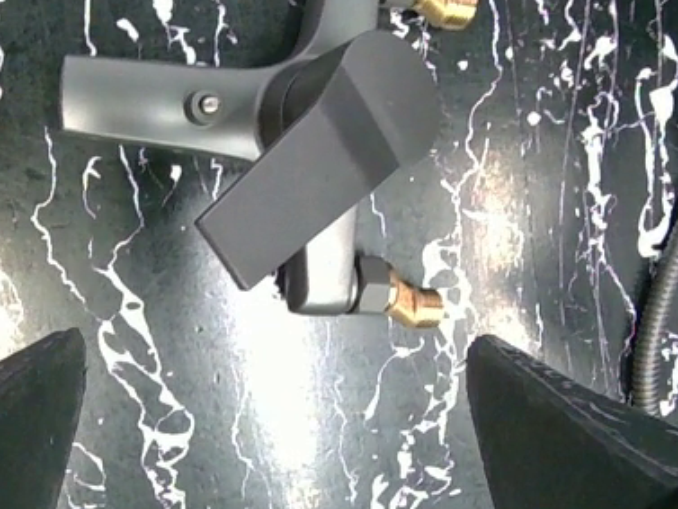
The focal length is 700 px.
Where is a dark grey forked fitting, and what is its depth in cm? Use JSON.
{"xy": [326, 121], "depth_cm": 22.7}
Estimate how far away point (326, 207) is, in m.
0.221
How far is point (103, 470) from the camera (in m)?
0.337
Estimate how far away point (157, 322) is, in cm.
33.5
